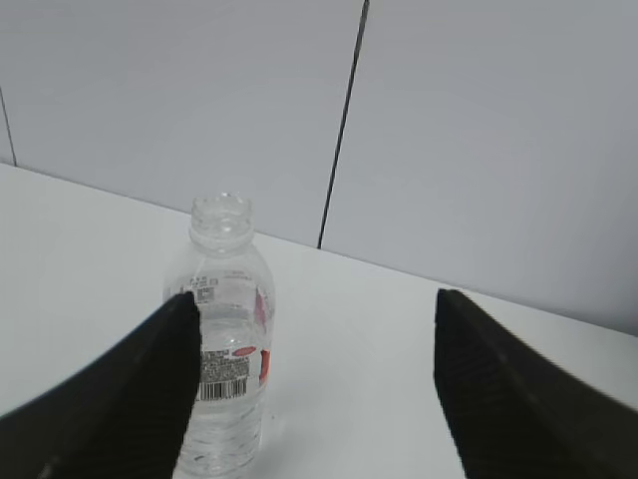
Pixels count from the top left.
how far forward along the gripper's pointing direction is the bottle relative to the finger tips
(Unit: centimetres) Roughly is fine. Digits only. -> 12
Relative to my gripper, is the bottle on the left or the right? -> left
